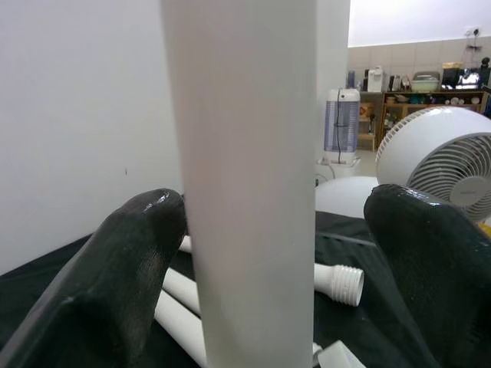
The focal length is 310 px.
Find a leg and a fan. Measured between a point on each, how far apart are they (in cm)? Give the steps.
Leg: at (245, 192), depth ≈ 7.4 cm
Fan: at (437, 153), depth ≈ 47.9 cm
Offset across the image ≈ 29.6 cm
Depth offset = 47.9 - 7.4 = 40.5 cm
Straight-line distance = sqrt(offset across the image^2 + depth offset^2) = sqrt(29.6^2 + 40.5^2) = 50.2 cm
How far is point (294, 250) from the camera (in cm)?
8.3
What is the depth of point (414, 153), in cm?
49.5
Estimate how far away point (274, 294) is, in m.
0.08
